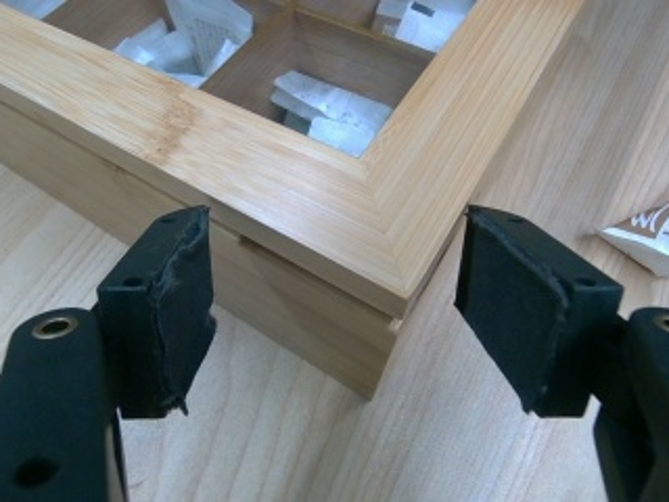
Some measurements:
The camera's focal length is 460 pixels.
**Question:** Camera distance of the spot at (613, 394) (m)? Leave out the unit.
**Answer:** 0.067

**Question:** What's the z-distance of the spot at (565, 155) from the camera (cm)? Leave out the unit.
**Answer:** 21.4

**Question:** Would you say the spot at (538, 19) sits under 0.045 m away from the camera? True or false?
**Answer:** False

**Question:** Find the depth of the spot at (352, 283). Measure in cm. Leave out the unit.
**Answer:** 9.3

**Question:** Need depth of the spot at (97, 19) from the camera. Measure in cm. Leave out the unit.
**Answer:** 16.2

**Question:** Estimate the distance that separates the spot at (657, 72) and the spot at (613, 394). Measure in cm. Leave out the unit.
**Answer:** 24.1

